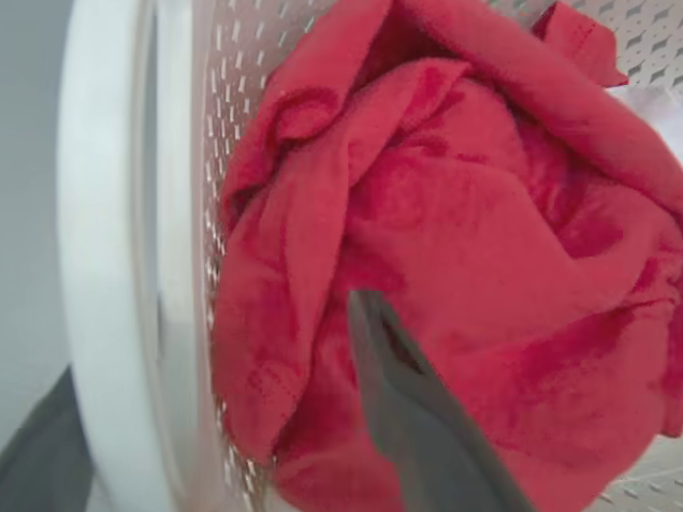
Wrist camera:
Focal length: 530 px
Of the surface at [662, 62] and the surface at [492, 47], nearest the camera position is the surface at [492, 47].
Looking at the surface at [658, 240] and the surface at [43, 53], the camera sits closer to the surface at [658, 240].
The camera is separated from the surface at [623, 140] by seventeen centimetres.
